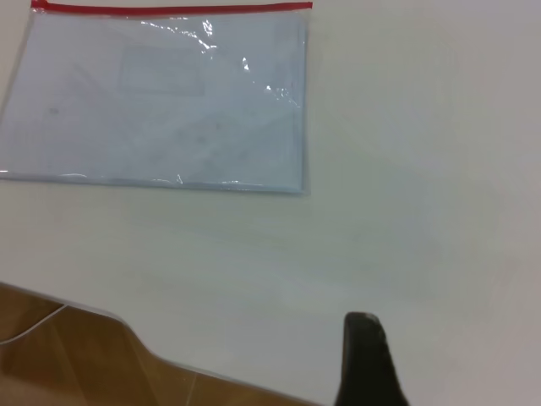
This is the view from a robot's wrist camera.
The distance between the lens and the bag located at (161,110) is 54.6 centimeters.
Along the camera's viewing axis, point (538,97) is 57.9 centimeters out.
The depth of point (399,57) minus the depth of point (485,366) comes out to 14.6 centimeters.
Between point (67,97) and point (90,364), the object deeper in the scene is point (90,364).
Looking through the camera, point (23,106) is about 54.1 centimeters away.
Relative to the camera, point (150,150) sits at a depth of 52.5 centimeters.
